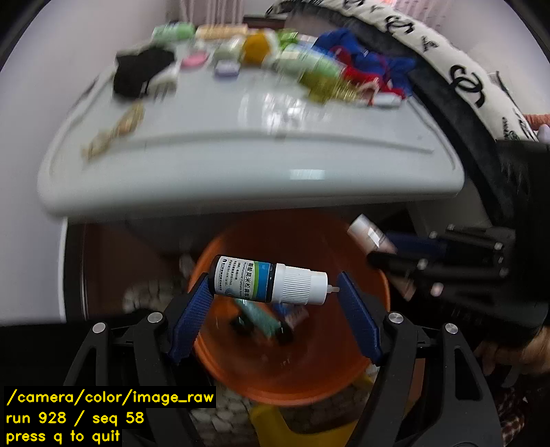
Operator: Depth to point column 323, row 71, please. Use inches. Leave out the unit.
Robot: 9.4
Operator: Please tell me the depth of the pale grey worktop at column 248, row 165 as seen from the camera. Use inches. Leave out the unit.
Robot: 7.1
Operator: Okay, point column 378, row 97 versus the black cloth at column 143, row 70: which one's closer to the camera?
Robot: black cloth at column 143, row 70
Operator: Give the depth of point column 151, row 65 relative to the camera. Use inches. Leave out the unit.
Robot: 6.9
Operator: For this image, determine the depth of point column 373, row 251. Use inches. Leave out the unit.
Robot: 6.1
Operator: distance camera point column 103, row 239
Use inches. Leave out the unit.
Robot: 18.0
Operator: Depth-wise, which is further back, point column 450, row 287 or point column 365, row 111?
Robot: point column 365, row 111
